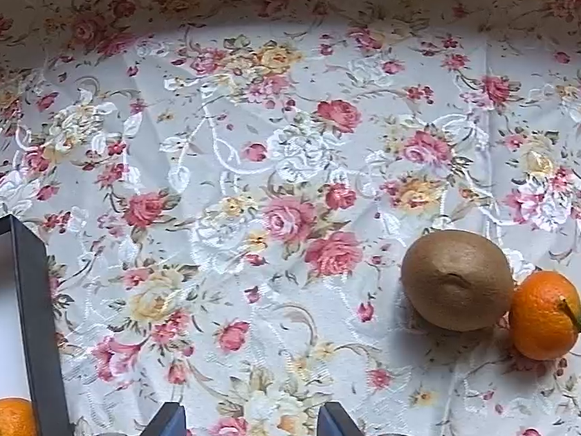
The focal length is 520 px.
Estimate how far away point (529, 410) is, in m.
0.222
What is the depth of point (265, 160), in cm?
28.2
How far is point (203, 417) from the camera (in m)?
0.240
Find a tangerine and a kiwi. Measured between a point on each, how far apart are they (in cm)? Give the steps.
Tangerine: pixel (545, 313), depth ≈ 20.1 cm
Kiwi: pixel (456, 278), depth ≈ 20.0 cm
Offset in the image plane ≈ 4.7 cm
Depth offset = 20.1 - 20.0 = 0.1 cm
Total distance = √(offset in the image plane² + depth offset²) = √(4.7² + 0.1²) = 4.7 cm
